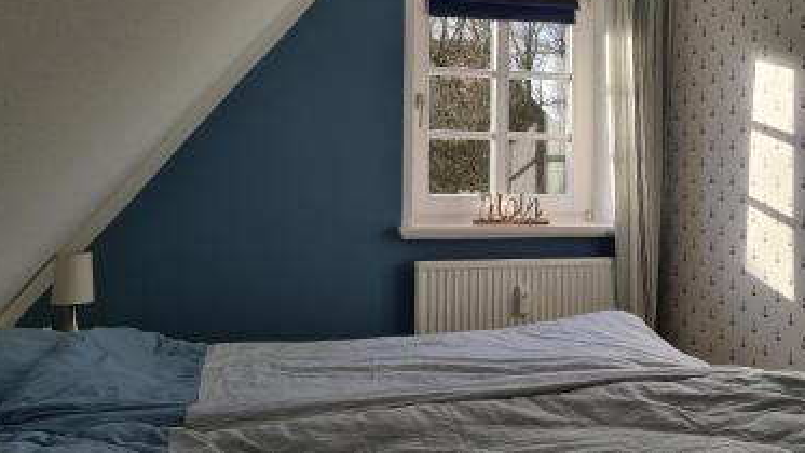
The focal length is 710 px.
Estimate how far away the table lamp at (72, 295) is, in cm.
232.6
